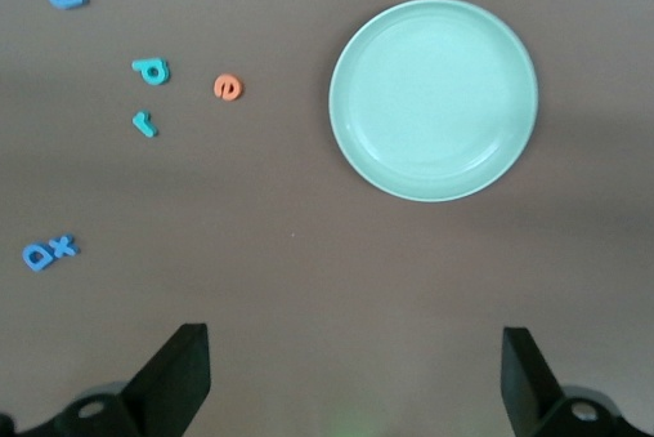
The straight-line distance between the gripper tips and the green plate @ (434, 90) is 358 mm.
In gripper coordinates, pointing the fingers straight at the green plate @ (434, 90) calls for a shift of 55 mm right and 86 mm up.
